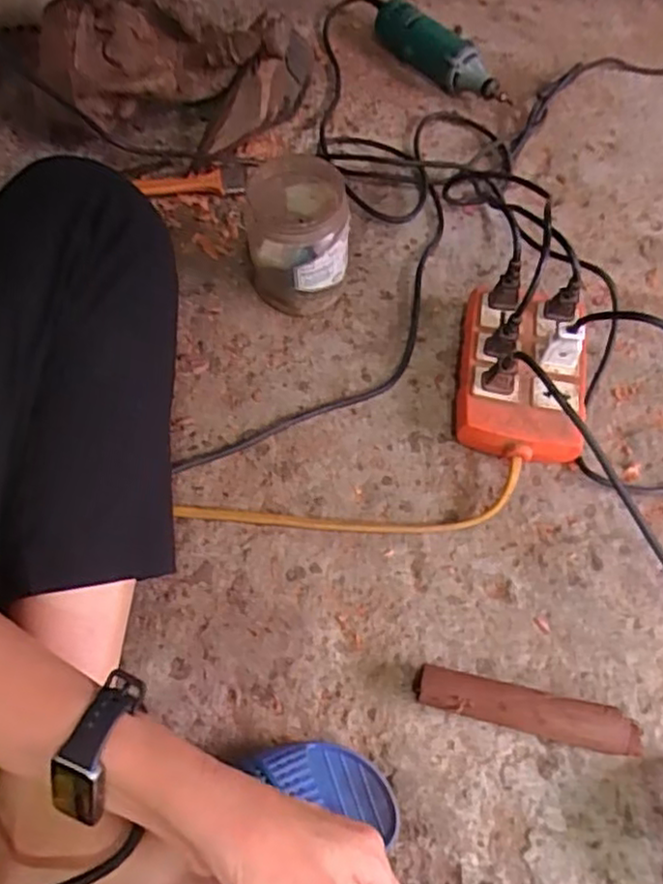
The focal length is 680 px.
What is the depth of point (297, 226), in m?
0.604
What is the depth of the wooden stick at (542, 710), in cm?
48.5
